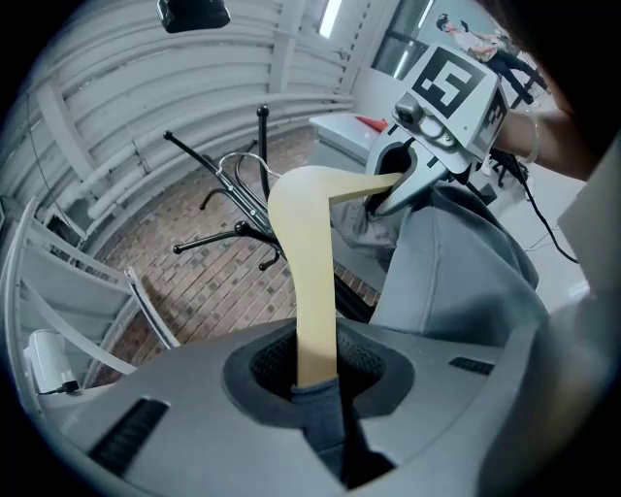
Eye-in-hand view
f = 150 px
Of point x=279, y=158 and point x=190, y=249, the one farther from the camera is point x=279, y=158.
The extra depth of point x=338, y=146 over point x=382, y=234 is 3.6 inches.
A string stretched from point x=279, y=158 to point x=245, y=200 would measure 46.4 inches.
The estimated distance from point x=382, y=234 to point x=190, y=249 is 36.1 inches.
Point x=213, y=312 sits 23.2 inches from the camera.
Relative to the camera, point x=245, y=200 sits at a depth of 11.7 inches.
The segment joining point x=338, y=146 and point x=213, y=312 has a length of 32.9 inches.
